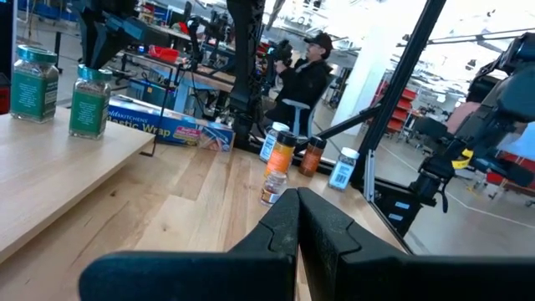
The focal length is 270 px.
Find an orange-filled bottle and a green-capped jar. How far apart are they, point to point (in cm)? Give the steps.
Orange-filled bottle: at (281, 157), depth ≈ 61.4 cm
Green-capped jar: at (36, 74), depth ≈ 38.8 cm
Offset across the image ≈ 38.5 cm
Depth offset = 61.4 - 38.8 = 22.6 cm
Straight-line distance = √(offset across the image² + depth offset²) = √(38.5² + 22.6²) = 44.6 cm
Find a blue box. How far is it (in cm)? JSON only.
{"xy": [185, 130], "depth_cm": 64.6}
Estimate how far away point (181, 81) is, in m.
2.206
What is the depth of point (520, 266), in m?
0.034
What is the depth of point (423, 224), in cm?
247.2
